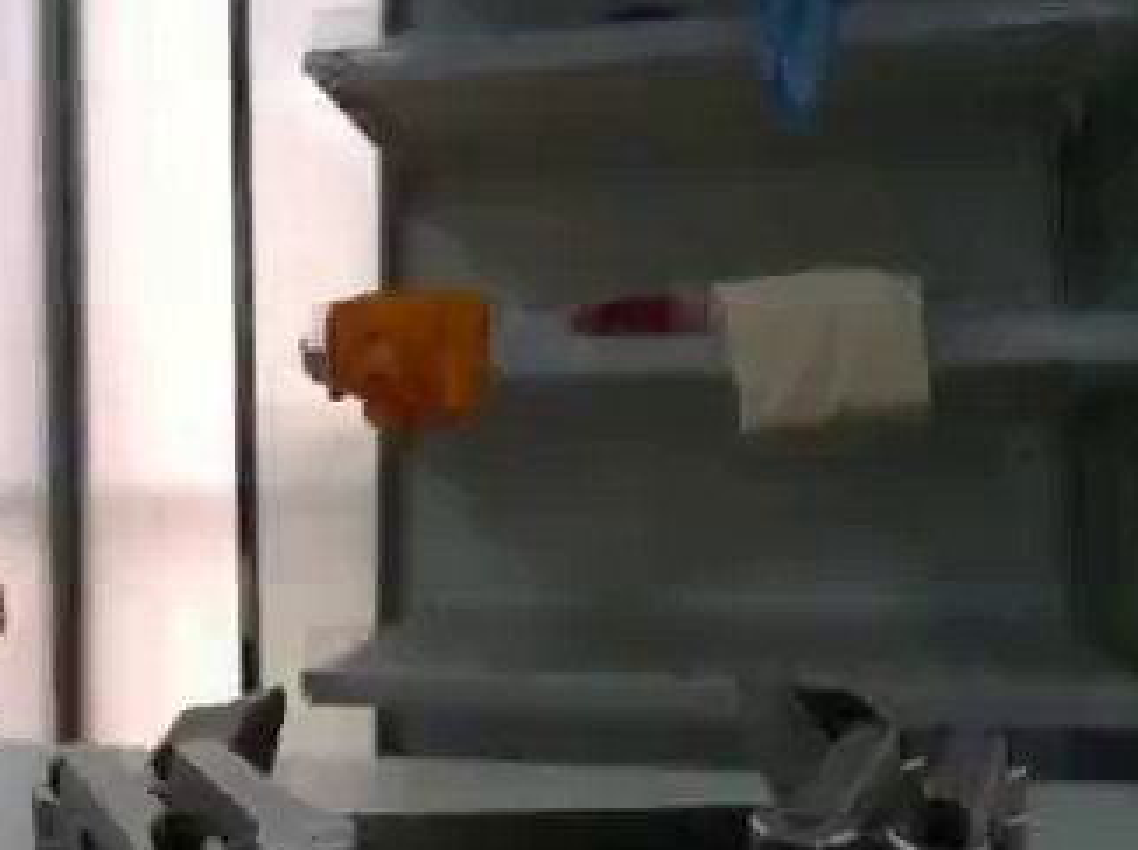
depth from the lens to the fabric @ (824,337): 117.6 cm
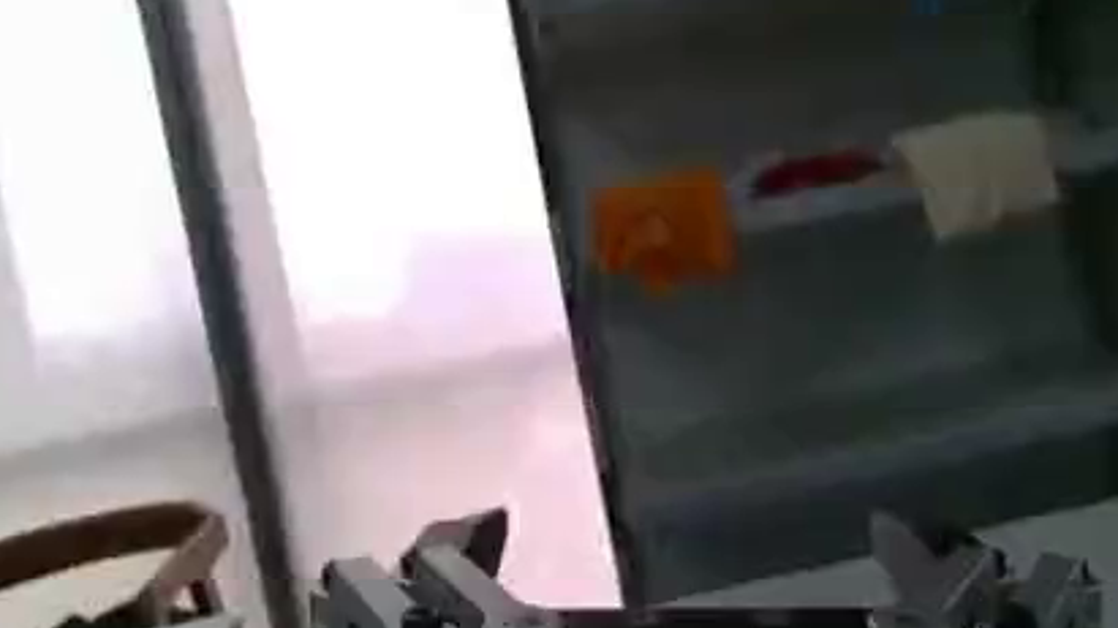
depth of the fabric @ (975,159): 122.7 cm
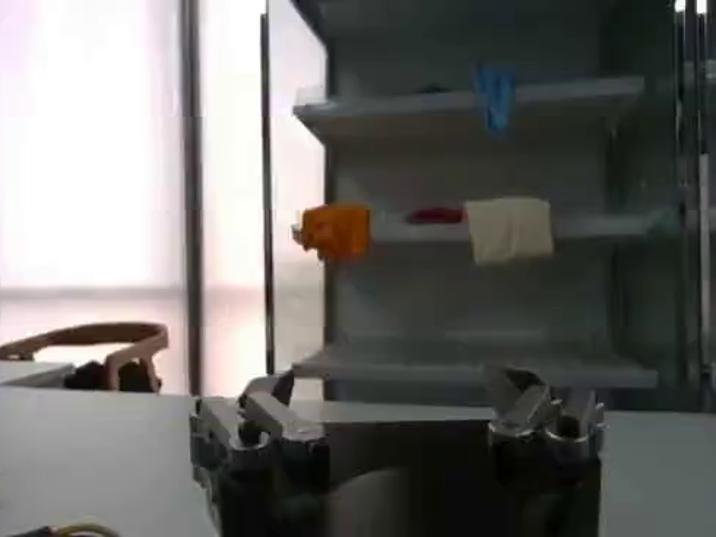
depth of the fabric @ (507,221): 118.5 cm
